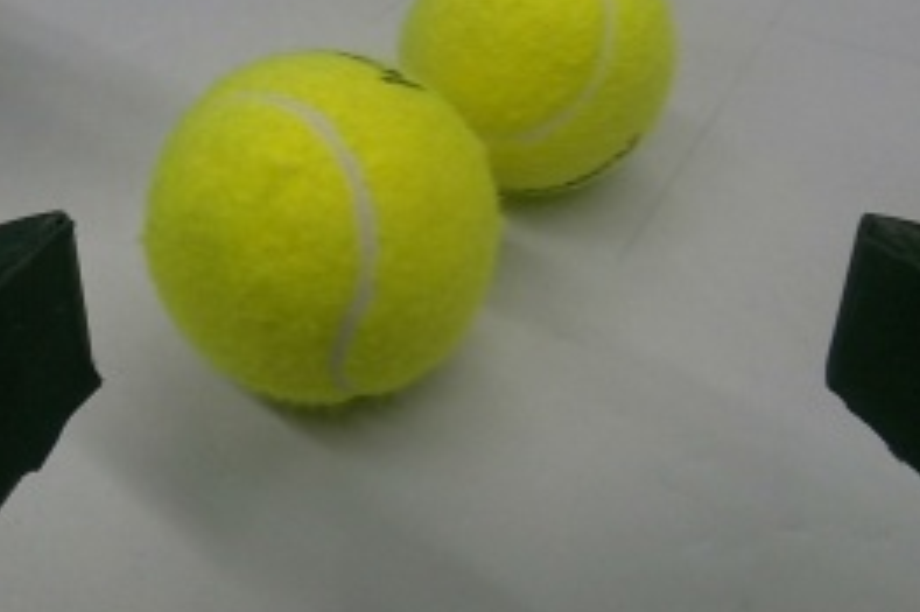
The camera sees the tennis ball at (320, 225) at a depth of 4.7 in.
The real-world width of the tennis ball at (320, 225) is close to 2.4 in.
